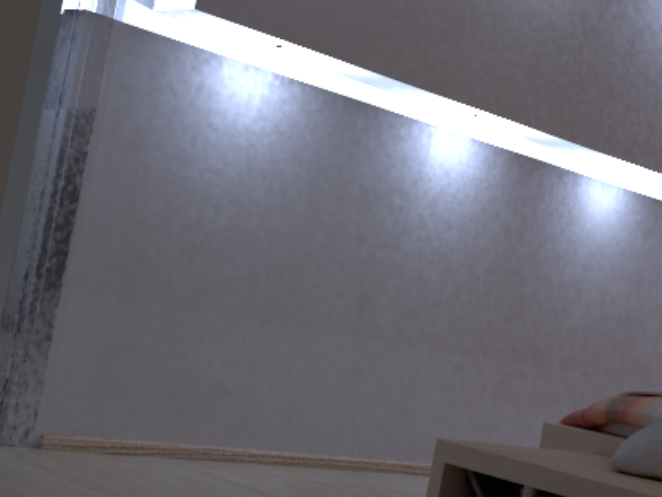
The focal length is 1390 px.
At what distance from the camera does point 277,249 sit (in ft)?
15.8

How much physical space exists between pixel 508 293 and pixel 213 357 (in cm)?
141

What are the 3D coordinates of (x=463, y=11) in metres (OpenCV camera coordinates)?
(0.47, -0.84, 4.95)

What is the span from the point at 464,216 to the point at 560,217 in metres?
0.56

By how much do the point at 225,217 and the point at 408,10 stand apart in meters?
0.94

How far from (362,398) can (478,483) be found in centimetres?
167

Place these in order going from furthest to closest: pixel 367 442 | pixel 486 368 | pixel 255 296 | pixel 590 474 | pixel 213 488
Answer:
pixel 486 368 > pixel 367 442 > pixel 255 296 > pixel 213 488 > pixel 590 474

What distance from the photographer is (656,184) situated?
6102 mm

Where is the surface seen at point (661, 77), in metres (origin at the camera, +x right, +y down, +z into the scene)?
(1.37, -0.71, 5.70)

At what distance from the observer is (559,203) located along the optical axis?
5.70 meters

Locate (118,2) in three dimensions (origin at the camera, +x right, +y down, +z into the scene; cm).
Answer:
(-63, -74, 435)

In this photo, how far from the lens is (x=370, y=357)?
512 cm

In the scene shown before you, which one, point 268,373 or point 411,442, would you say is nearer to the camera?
point 268,373

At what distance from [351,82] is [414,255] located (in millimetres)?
703

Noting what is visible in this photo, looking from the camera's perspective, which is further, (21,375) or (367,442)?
(367,442)

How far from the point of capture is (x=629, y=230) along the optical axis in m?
6.01

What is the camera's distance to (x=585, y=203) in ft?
19.0

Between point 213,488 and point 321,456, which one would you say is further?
point 321,456

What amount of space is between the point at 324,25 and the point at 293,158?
491 mm

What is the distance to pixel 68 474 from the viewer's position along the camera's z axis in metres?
3.92

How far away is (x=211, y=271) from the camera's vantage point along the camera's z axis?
4.65m

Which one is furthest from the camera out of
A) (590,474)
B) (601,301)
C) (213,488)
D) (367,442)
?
(601,301)

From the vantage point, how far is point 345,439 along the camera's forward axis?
508 centimetres
